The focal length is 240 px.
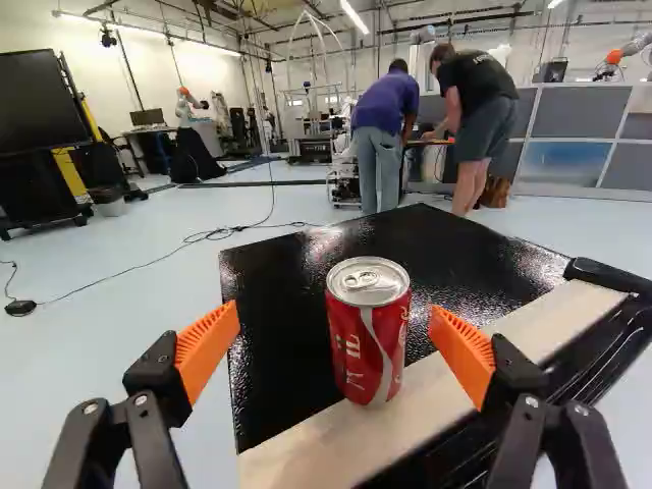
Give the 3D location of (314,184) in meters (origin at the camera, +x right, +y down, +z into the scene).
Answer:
(-0.386, -1.225, 4.287)

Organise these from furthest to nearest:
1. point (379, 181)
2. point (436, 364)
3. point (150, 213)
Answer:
point (150, 213), point (379, 181), point (436, 364)

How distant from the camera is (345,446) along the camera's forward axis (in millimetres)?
165

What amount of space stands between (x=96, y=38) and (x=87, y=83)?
2.963ft

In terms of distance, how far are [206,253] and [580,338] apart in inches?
95.11

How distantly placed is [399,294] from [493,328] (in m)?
0.164

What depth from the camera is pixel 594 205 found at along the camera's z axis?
8.917 feet

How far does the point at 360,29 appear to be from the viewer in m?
5.990

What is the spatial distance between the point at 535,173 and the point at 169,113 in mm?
7853

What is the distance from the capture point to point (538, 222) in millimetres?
2417

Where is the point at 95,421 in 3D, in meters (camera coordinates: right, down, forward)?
(-0.094, 0.065, 0.092)

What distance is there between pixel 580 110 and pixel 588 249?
1.734 meters

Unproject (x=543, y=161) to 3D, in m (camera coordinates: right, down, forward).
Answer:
(2.469, -1.110, 2.864)

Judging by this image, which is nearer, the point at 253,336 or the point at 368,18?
the point at 253,336

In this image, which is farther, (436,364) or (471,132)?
(471,132)

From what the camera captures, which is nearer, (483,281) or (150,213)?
(483,281)

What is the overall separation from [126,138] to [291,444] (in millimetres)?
7779

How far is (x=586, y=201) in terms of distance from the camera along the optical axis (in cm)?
284.8

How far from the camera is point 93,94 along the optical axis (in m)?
4.779

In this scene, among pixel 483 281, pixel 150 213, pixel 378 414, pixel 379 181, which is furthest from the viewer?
pixel 150 213

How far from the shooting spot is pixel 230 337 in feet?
0.552

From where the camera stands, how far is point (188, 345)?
0.130 meters

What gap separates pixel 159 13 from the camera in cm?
534.8
